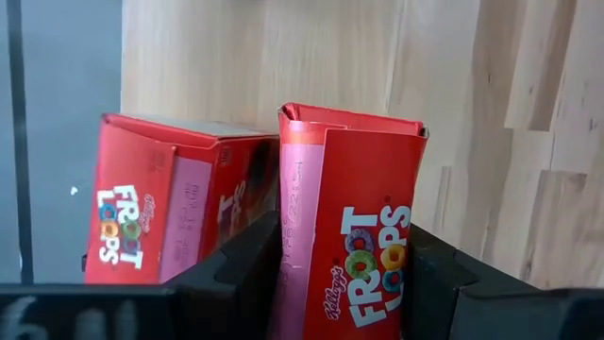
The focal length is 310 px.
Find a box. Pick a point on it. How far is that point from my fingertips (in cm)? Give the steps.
Where the fingertips would meet: pixel (332, 226), depth ≈ 11.0 cm
Box: pixel (351, 152), depth ≈ 7.0 cm
Forward = object depth - fingertip depth = 7.0 - 11.0 = -4.0 cm
Right of the fingertips ≈ 0.1 cm
Down from the fingertips ≈ -2.4 cm
Total distance = √(forward² + right² + down²) = √((-4.0)² + 0.1² + (-2.4)²) = 4.7 cm
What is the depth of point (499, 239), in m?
0.340
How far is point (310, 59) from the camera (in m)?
0.206
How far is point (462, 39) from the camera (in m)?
0.321
